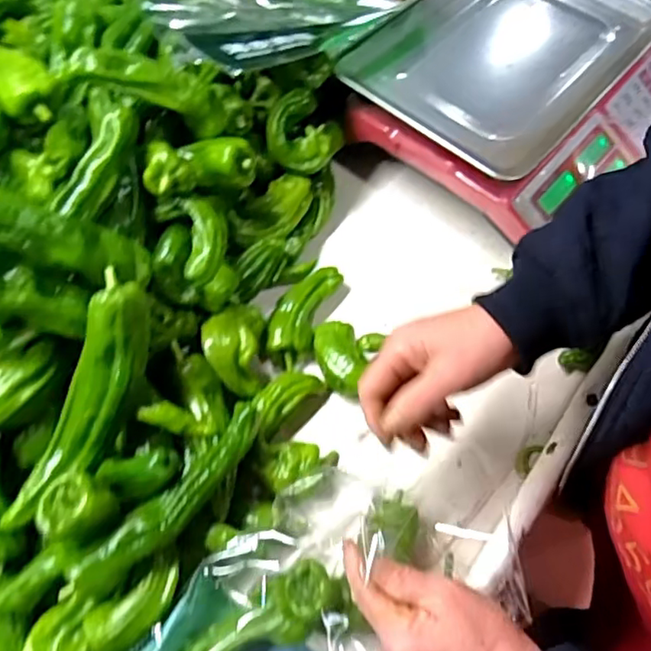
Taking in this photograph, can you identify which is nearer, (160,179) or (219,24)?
(160,179)

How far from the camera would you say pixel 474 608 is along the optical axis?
0.39 m

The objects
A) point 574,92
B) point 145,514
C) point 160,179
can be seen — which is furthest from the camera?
point 574,92

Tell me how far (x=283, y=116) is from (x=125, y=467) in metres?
0.34

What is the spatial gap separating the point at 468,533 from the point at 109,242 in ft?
1.15

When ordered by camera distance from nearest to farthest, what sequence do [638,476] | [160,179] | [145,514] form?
[638,476], [145,514], [160,179]

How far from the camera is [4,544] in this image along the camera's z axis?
464 mm

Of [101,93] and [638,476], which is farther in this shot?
[101,93]

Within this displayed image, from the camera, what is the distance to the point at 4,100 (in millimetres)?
521

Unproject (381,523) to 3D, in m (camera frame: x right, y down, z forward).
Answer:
(0.044, 0.142, 0.447)

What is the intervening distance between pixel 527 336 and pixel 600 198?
11.1 cm

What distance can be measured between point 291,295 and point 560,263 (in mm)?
273

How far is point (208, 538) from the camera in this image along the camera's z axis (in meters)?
0.47

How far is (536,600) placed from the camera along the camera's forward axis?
1146mm

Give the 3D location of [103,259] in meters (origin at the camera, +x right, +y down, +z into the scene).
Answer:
(-0.157, -0.050, 0.465)

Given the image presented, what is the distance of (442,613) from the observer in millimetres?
389

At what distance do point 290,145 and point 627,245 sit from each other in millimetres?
344

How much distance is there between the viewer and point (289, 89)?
0.60 m

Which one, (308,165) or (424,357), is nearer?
(424,357)

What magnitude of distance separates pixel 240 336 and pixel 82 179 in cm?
17.3

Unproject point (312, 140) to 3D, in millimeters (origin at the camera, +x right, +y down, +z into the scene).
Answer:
(-10, -182, 589)

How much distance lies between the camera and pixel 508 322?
391mm

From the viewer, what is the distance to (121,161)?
503mm
